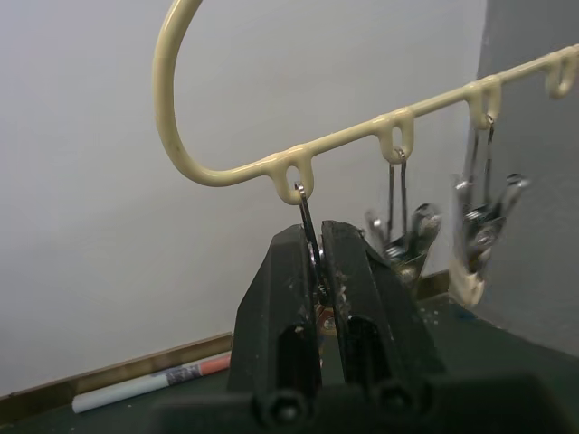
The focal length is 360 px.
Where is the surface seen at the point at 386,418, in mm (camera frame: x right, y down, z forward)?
(13, 28, 49)

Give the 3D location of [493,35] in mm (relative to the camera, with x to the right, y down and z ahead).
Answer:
(439, -388, 767)

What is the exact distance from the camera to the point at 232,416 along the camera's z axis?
4.8 cm

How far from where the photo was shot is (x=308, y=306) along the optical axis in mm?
69

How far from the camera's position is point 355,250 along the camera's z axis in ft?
0.268

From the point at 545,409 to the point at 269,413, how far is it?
0.035 metres

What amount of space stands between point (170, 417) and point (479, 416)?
0.130ft

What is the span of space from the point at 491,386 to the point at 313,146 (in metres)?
0.086

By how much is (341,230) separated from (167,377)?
1022 millimetres

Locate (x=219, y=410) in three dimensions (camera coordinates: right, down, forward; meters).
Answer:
(-0.010, 0.026, 0.048)

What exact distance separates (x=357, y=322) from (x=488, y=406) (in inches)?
0.96

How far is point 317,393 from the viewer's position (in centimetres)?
5.5

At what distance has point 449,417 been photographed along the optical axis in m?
0.044

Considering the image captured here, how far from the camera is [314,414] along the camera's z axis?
50 mm

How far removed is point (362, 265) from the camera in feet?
0.250

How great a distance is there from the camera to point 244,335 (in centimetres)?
6.7

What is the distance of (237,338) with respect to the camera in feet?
0.221
